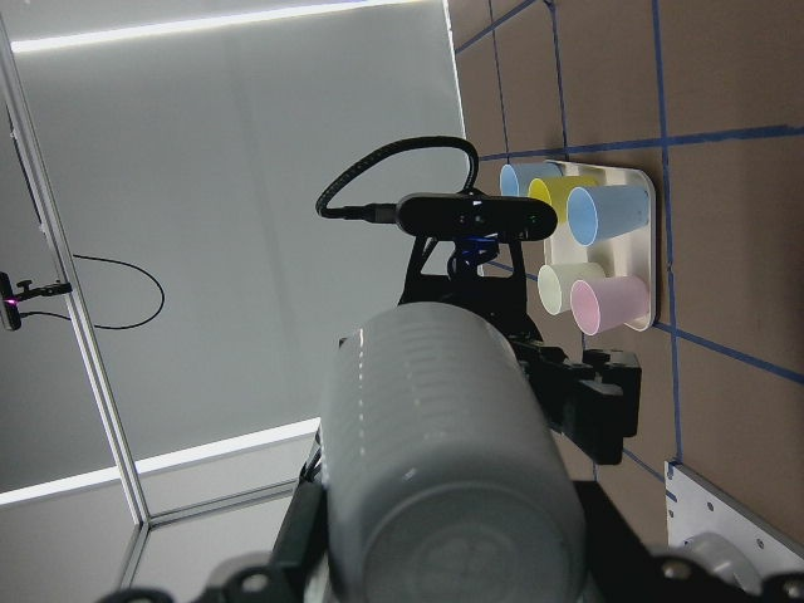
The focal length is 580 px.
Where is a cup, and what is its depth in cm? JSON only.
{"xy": [601, 212], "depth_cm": 71.2}
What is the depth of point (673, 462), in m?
0.804
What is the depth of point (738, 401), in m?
0.657
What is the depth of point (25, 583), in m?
1.957
